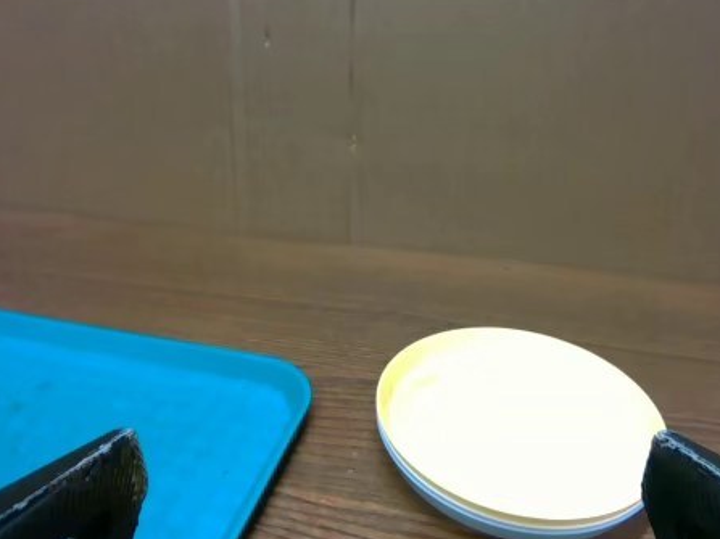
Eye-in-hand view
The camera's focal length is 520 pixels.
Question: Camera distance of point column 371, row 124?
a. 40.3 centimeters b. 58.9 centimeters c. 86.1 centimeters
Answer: b.

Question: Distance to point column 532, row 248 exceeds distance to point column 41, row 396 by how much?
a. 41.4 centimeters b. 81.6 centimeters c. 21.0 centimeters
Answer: c.

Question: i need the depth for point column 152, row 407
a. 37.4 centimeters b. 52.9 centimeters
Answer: a.

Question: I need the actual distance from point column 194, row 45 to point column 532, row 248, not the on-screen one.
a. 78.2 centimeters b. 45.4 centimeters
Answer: b.

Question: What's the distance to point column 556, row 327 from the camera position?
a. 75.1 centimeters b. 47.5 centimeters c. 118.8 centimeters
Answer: b.

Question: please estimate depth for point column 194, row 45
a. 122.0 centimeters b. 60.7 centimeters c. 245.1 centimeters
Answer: b.

